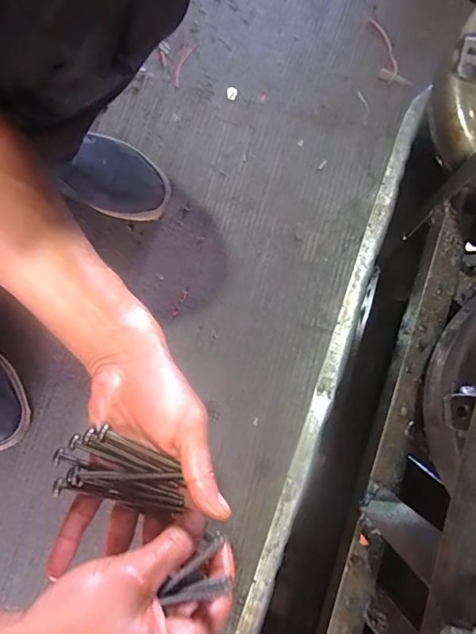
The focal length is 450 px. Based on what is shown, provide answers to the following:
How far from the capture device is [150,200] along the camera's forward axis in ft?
1.932

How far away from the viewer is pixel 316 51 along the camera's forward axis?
2.193 feet

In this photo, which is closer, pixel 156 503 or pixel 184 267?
pixel 156 503

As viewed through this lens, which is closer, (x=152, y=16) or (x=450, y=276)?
(x=152, y=16)

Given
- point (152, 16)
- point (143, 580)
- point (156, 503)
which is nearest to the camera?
point (143, 580)

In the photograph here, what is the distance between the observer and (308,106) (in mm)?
651

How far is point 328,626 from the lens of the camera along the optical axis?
37.2 cm

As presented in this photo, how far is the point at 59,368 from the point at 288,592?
391mm

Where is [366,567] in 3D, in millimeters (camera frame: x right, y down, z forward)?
(109, 212, 379)

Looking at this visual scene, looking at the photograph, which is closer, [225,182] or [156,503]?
[156,503]

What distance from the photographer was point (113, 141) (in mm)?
615

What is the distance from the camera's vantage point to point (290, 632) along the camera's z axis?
513 mm

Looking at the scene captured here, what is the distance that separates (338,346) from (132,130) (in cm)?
43.1

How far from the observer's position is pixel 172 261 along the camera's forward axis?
23.58 inches

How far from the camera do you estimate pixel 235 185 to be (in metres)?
0.624

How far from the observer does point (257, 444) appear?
556mm

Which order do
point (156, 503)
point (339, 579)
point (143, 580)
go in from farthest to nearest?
point (339, 579) > point (156, 503) > point (143, 580)

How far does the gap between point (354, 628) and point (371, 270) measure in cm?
32.5

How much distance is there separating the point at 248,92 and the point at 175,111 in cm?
11.0

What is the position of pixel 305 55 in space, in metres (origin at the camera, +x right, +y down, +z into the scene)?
(0.099, -0.389, 0.666)

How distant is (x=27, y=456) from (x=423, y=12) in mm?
850

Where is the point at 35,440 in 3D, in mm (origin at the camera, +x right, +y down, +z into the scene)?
(-252, 153, 557)

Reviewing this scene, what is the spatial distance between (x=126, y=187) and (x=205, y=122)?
16.3 cm
